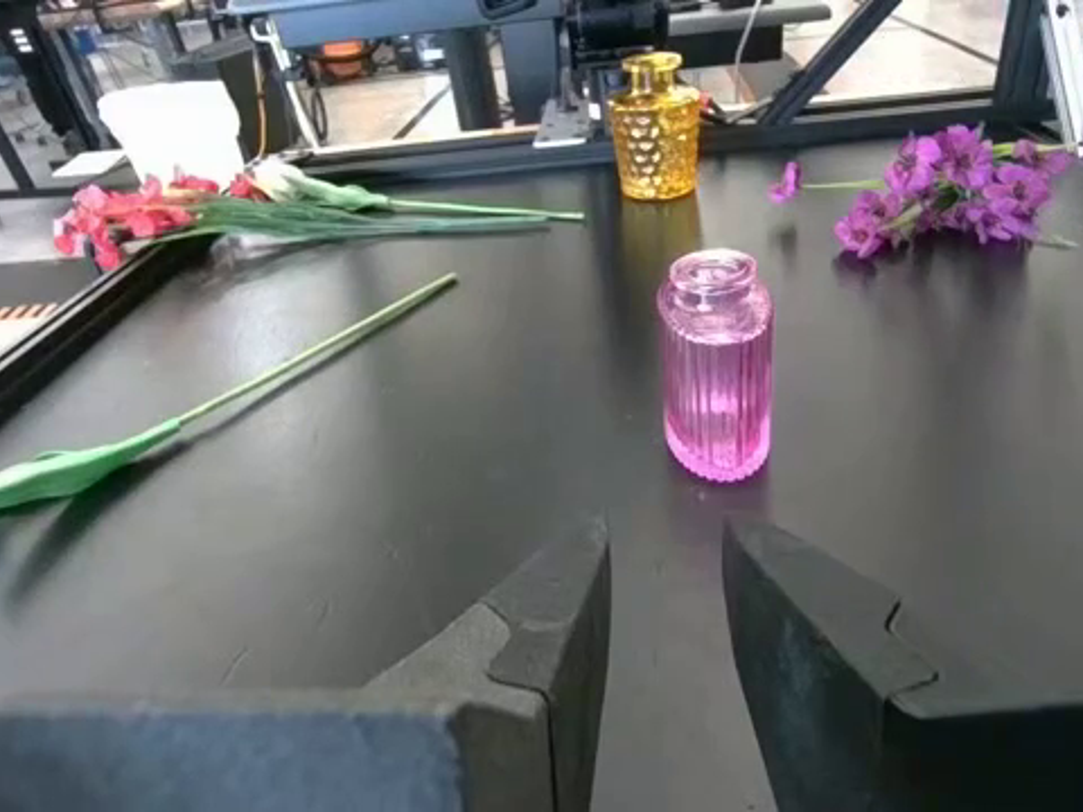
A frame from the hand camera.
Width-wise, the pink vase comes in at 4.2 cm.
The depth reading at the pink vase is 27.4 cm.
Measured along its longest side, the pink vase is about 9.2 cm.
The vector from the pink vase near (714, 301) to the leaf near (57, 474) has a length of 30.5 cm.
